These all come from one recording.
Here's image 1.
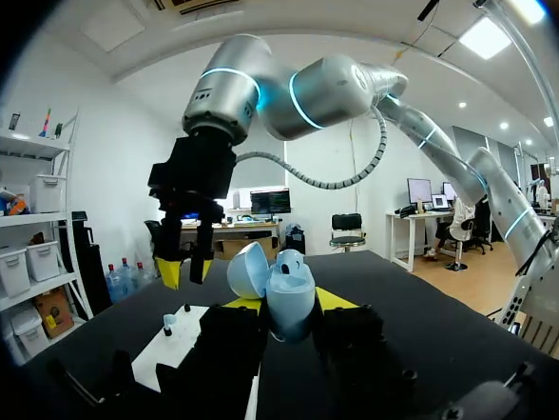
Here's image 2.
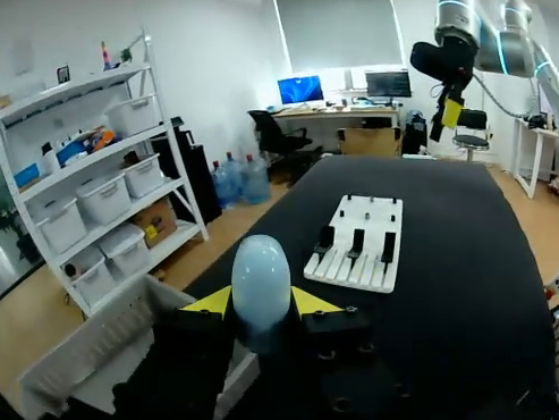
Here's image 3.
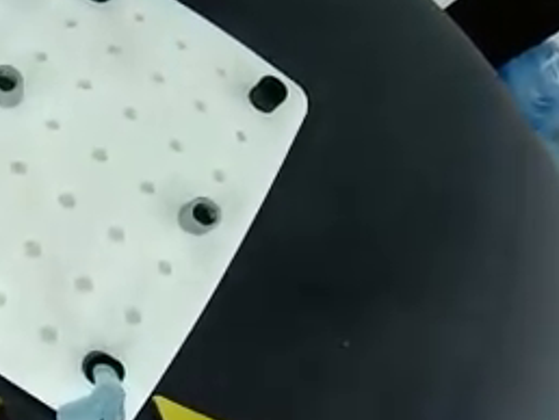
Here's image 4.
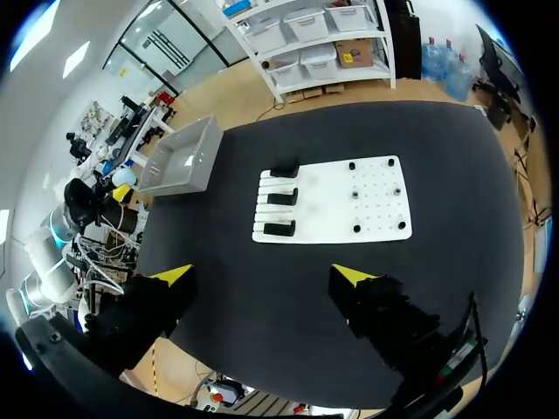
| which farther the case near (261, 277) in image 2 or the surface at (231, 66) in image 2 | the surface at (231, 66) in image 2 |
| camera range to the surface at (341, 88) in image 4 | 1.4 m |
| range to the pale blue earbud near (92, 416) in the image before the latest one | 0.1 m |
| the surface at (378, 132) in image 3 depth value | 0.2 m |
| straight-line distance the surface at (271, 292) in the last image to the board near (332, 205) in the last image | 0.2 m |
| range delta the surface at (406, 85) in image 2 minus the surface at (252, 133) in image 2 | -0.8 m |
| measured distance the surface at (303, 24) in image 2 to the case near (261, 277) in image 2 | 3.5 m |
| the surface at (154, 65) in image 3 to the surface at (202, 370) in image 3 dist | 0.1 m |
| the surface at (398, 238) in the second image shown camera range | 0.4 m |
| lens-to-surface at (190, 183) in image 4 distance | 0.4 m |
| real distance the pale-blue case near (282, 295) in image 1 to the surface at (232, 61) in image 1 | 0.3 m |
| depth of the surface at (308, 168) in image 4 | 0.4 m |
